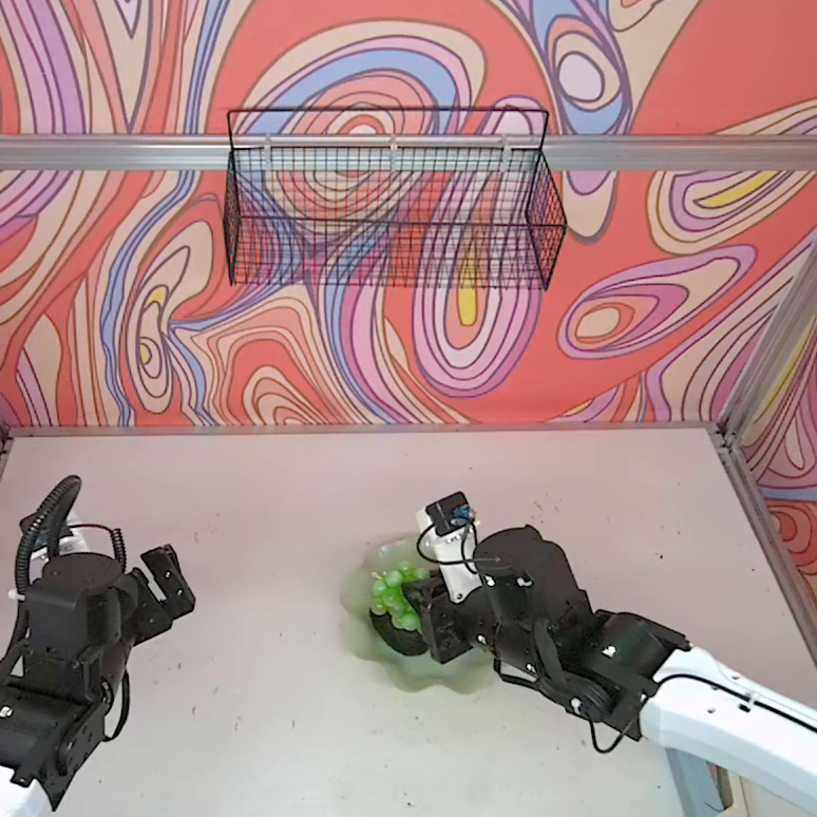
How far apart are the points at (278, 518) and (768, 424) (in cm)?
77.6
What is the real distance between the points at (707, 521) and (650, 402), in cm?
23.5
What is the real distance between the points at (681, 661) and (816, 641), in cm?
65.5
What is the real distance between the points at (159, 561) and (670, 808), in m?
0.631
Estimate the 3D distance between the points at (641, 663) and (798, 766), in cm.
11.6
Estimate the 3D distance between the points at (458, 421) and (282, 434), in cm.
29.3
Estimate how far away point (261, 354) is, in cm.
116.8
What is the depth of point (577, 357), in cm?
119.4
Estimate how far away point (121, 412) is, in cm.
124.9
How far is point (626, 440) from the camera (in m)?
1.273
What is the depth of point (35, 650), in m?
0.561
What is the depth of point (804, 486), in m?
1.104
